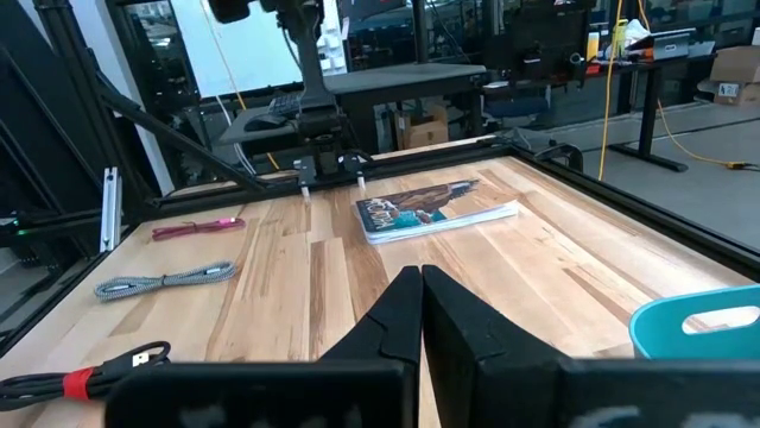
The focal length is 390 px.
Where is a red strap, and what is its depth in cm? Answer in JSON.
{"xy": [75, 379], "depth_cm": 30.4}
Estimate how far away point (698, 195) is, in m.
2.256
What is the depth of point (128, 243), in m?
0.615
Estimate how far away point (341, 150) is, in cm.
74.8
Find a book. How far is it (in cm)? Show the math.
Pixel: (457, 203)
Opposite edges: (362, 223), (504, 195)
Size in the image = √((504 - 362)² + (223 - 195)²) = 145 px
Physical size ≈ 21.4 cm
Distance = focal length · physical size / size in the image = 390 · 21.4 / 145 = 57.6 cm
